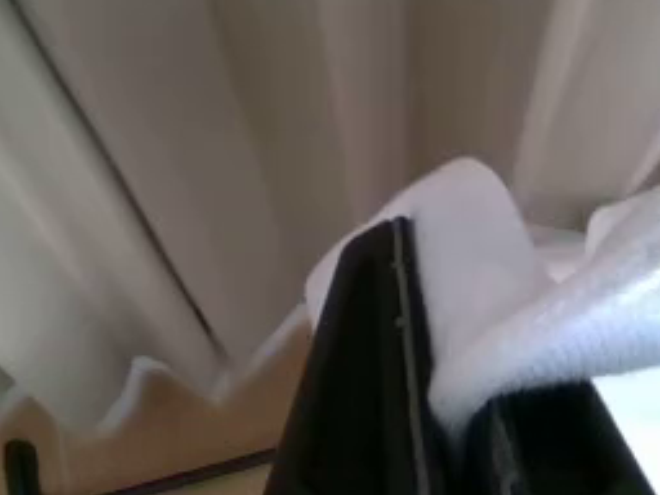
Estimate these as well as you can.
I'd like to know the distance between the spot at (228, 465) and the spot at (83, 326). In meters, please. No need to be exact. Around 0.33 m.
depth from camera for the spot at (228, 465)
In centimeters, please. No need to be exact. Roughly 125 cm from the viewpoint.
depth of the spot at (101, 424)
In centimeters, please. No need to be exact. Somewhere near 129 cm.
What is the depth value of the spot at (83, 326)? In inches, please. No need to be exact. Somewhere near 42 in.
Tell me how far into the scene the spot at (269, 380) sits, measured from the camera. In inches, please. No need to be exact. The depth is 51 in.
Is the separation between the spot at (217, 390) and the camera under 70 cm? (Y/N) N
